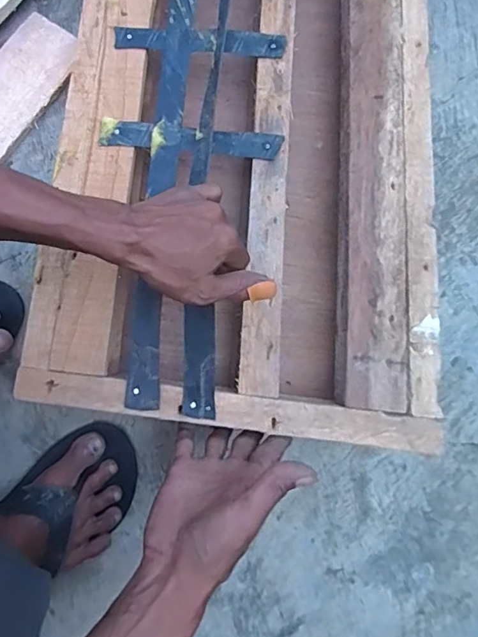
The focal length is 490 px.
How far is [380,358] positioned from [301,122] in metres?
0.293

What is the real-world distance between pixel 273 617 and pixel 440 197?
0.544 metres

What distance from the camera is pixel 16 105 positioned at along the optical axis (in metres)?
0.547

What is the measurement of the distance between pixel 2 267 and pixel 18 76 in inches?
9.81

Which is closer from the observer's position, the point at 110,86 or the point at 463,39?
the point at 110,86

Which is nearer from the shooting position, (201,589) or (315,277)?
(201,589)

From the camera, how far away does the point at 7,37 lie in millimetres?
543

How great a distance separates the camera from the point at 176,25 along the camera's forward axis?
1.627 feet

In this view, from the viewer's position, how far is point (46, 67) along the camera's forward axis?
553mm

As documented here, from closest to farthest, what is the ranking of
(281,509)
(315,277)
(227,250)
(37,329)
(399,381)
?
(227,250)
(37,329)
(399,381)
(315,277)
(281,509)

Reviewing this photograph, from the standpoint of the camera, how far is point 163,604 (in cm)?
40.4

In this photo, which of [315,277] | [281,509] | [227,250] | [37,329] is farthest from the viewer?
[281,509]

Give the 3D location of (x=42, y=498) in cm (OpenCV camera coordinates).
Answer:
(-21.4, 18.2, 54.6)

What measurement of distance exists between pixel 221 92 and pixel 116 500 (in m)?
0.498

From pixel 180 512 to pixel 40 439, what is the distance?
0.764ft

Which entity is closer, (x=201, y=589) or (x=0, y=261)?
(x=201, y=589)

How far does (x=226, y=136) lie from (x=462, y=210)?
1.184ft

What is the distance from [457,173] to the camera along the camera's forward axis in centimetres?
69.1

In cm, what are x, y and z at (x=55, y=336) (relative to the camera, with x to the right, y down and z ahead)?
(-18.3, 1.3, 47.3)

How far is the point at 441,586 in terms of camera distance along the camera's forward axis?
0.695 meters

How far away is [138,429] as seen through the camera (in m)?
0.617

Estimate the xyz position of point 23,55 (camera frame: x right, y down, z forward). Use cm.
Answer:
(-28.0, -34.3, 54.2)

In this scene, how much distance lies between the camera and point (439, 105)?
0.684m
